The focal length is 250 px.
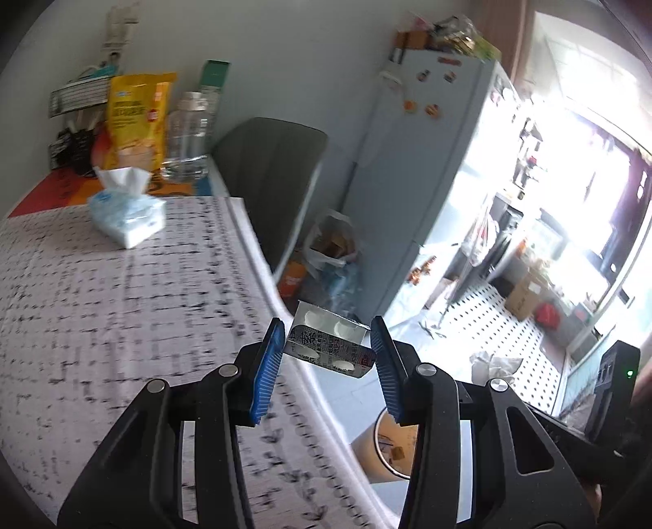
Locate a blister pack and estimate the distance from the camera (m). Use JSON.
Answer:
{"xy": [330, 346], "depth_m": 0.124}

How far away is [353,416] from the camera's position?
89.0cm

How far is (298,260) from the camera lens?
1.219 m

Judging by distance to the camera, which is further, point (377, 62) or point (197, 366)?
point (377, 62)

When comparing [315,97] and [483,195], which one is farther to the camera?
[483,195]

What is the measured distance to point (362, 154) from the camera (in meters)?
1.164

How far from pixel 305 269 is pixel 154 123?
3.013ft

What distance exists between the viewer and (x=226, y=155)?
846mm

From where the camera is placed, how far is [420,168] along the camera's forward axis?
92.0cm

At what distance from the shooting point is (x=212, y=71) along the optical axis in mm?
605

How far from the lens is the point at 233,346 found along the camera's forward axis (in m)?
0.242

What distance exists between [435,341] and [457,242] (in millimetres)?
623

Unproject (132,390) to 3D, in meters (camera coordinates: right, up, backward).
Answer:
(-0.180, -0.120, -0.158)

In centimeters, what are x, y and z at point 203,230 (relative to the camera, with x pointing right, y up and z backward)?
(-21.0, 5.3, -39.6)

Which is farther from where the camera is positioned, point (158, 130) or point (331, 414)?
point (158, 130)

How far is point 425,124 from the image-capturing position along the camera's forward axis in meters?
0.856

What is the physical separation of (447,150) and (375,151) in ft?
1.227

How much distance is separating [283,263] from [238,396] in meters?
0.774
